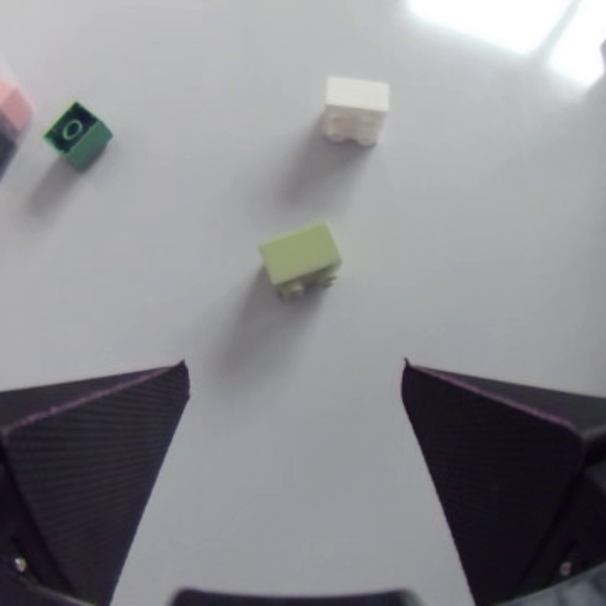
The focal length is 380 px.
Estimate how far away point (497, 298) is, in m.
0.185
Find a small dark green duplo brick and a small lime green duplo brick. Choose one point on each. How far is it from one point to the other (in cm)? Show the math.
Small dark green duplo brick: pixel (76, 132), depth ≈ 19.5 cm
Small lime green duplo brick: pixel (302, 258), depth ≈ 15.9 cm
Offset in the image plane ≈ 15.8 cm
Depth offset = 19.5 - 15.9 = 3.6 cm
Total distance = √(offset in the image plane² + depth offset²) = √(15.8² + 3.6²) = 16.2 cm
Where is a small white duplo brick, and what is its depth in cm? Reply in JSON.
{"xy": [356, 108], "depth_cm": 17.5}
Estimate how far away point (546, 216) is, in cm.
19.4
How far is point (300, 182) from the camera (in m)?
0.199
